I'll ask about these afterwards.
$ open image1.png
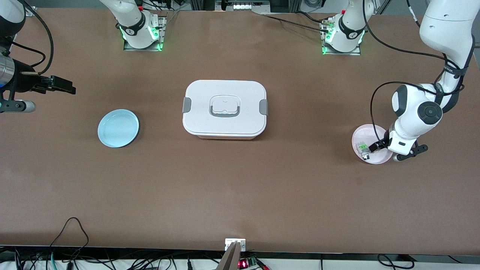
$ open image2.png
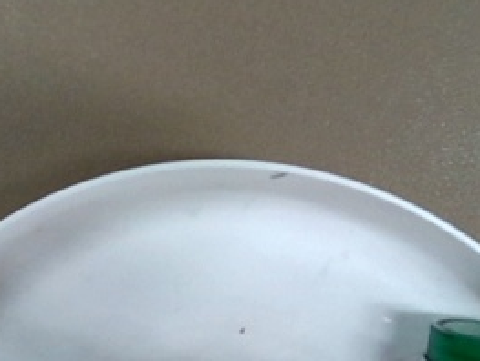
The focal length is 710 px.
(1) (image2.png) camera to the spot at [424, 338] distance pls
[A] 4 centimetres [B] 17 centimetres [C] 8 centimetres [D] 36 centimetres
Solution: B
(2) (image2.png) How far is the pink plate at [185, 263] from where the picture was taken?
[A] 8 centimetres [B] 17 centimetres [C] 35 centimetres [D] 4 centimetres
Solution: B
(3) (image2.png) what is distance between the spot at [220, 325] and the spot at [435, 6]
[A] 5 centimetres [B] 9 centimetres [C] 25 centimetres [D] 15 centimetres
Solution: B
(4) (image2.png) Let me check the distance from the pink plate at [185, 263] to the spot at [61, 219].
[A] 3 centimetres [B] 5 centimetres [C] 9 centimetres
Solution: A
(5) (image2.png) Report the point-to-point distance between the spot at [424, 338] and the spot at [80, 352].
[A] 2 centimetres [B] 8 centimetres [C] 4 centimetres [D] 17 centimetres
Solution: B
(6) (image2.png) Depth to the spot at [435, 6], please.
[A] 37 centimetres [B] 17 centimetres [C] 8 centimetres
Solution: B
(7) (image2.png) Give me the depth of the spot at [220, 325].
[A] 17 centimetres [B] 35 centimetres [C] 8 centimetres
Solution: A
